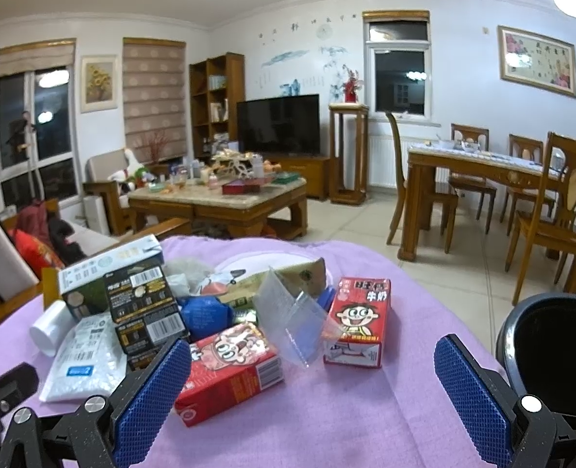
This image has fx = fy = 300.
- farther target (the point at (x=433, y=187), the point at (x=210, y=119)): The point at (x=210, y=119).
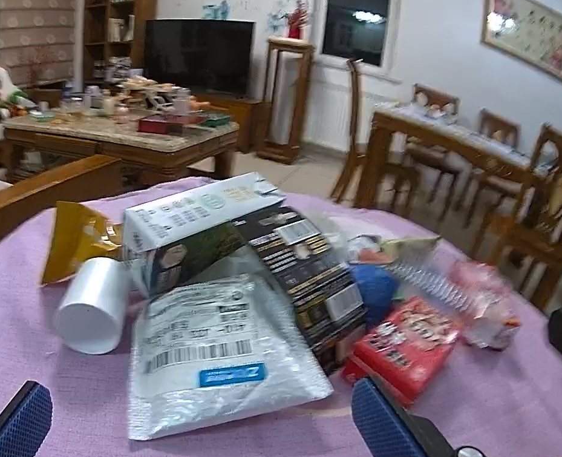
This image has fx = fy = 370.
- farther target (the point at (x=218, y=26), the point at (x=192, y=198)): The point at (x=218, y=26).
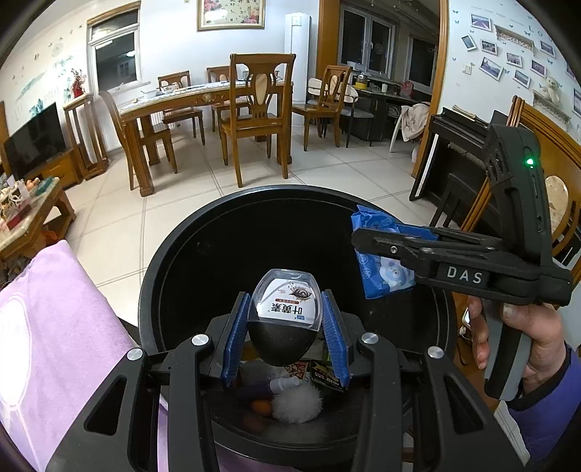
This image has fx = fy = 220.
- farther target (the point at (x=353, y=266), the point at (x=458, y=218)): The point at (x=458, y=218).
